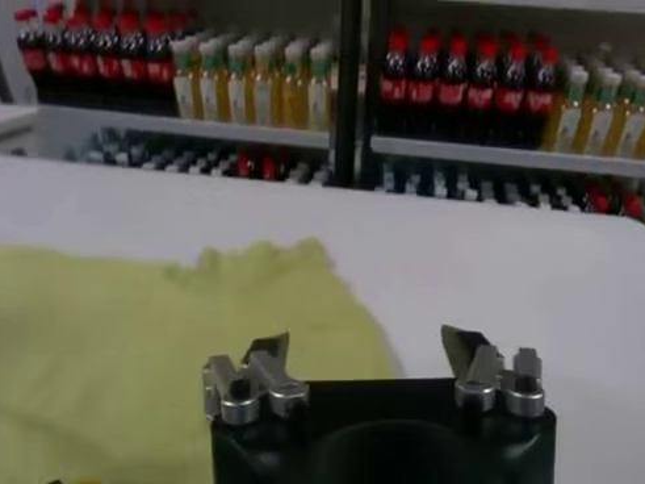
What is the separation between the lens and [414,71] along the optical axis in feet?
3.407

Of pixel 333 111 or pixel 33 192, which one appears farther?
pixel 333 111

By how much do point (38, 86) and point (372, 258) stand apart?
1.228 metres

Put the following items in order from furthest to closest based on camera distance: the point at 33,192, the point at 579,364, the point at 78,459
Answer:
the point at 33,192 > the point at 579,364 > the point at 78,459

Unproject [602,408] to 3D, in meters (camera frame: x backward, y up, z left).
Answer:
(-0.325, -0.132, -0.222)

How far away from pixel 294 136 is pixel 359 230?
2.122 feet

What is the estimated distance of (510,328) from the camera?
40.7 centimetres

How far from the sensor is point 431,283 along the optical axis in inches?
18.35

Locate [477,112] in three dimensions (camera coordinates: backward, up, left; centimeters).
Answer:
(-104.4, 31.8, -38.1)

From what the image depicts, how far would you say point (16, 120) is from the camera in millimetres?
974

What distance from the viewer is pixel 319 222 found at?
1.889ft

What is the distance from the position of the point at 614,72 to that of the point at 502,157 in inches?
12.10

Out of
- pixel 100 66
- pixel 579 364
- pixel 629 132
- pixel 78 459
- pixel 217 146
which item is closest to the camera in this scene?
pixel 78 459

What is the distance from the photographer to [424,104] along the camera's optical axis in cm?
106.6

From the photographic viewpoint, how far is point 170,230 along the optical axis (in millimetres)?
555

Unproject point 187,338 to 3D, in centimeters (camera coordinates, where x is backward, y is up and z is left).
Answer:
(-39.4, -8.5, 11.9)

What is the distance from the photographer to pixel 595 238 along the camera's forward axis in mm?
551

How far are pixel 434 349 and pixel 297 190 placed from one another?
356 millimetres

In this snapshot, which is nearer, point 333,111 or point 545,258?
point 545,258

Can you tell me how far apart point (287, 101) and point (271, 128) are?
79mm

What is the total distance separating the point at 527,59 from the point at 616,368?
2.813 ft

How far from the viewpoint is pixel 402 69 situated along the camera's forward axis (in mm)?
1039

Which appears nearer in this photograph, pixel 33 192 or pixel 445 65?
pixel 33 192
